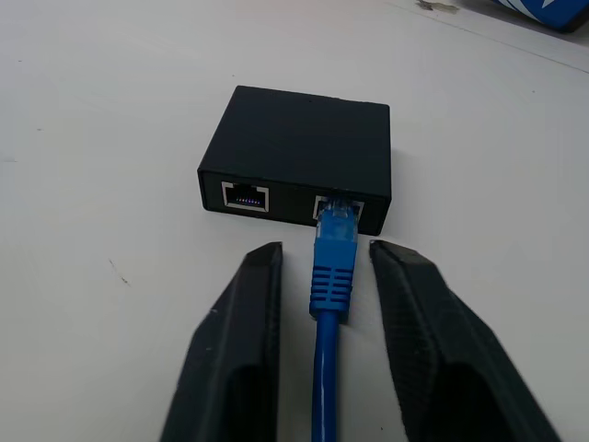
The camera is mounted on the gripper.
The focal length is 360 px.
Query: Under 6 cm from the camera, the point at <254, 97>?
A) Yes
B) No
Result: B
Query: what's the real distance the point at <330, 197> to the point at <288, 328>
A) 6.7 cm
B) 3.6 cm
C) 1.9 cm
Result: B
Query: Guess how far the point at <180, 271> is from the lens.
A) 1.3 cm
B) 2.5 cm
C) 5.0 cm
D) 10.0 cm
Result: D
